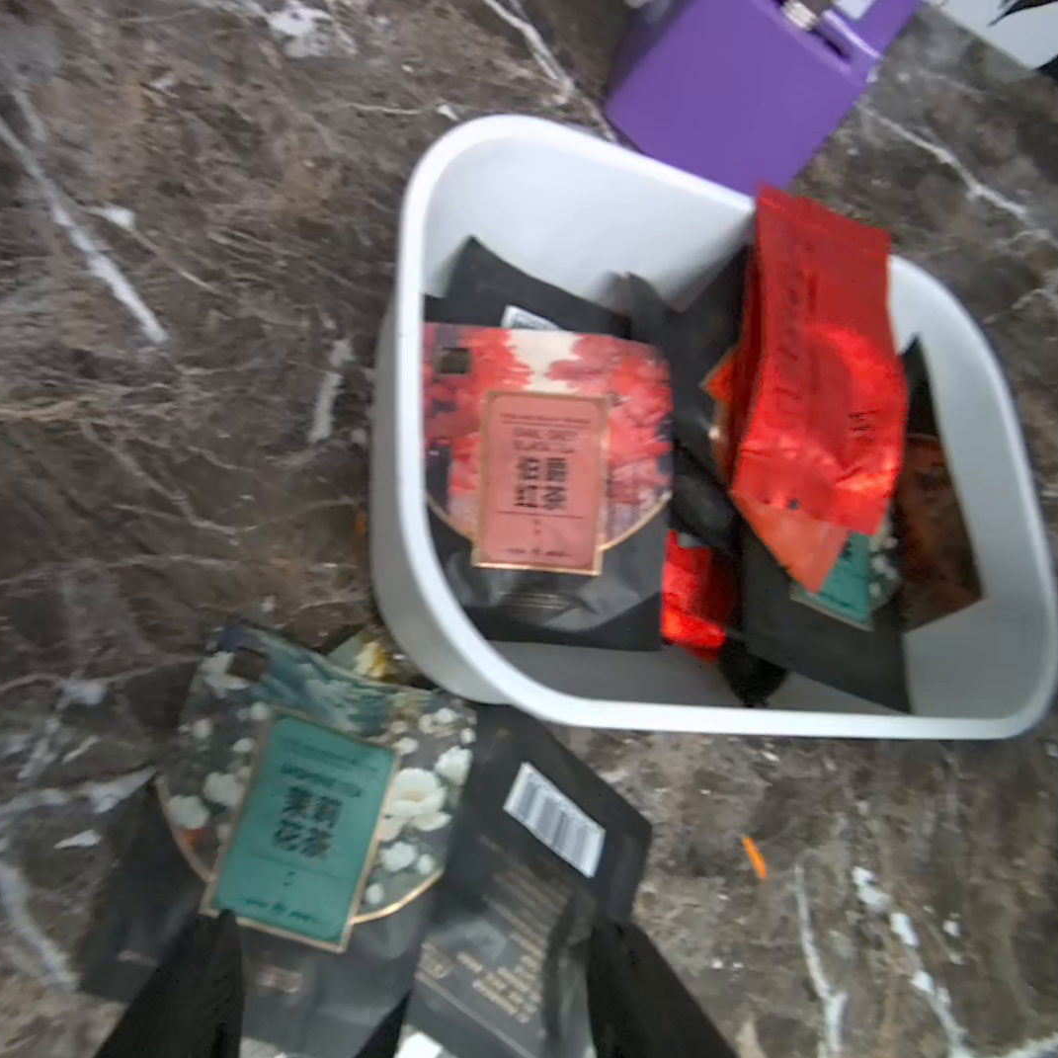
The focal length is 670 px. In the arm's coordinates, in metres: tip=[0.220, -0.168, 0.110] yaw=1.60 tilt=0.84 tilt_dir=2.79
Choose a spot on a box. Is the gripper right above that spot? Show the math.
Box: pixel (527, 185)
Spot straight below the gripper: (307, 881)
Gap right in the image ≈ 0.054 m
Gap up in the image ≈ 0.194 m
Image right, in the arm's axes = (cos(yaw), sin(yaw)) = (cos(1.60), sin(1.60)) = (-0.029, 1.000)
Image up, in the arm's axes = (-sin(yaw), cos(yaw)) = (-1.000, -0.029)
Move = gap right × image right + gap up × image up = 0.054 × (-0.029, 1.000) + 0.194 × (-1.000, -0.029) = (-0.196, 0.048) m
Target = tip + move = (0.220, -0.168) + (-0.196, 0.048) = (0.024, -0.120) m
Length of the move = √((-0.196)² + 0.048²) = 0.202 m
Lined up (within 0.02 m)? 0.202 ≥ 0.02, so no
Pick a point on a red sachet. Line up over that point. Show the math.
Red sachet: pixel (819, 379)
Spot straight below the gripper: (307, 881)
Gap right in the image ≈ 0.143 m
Gap up in the image ≈ 0.136 m
Image right, in the arm's axes = (cos(yaw), sin(yaw)) = (cos(1.60), sin(1.60)) = (-0.029, 1.000)
Image up, in the arm's axes = (-sin(yaw), cos(yaw)) = (-1.000, -0.029)
Move = gap right × image right + gap up × image up = 0.143 × (-0.029, 1.000) + 0.136 × (-1.000, -0.029) = (-0.140, 0.139) m
Target = tip + move = (0.220, -0.168) + (-0.140, 0.139) = (0.080, -0.029) m
Length of the move = √((-0.140)² + 0.139²) = 0.197 m
Lined up before moving (within 0.02 m)? 0.197 ≥ 0.02, so no
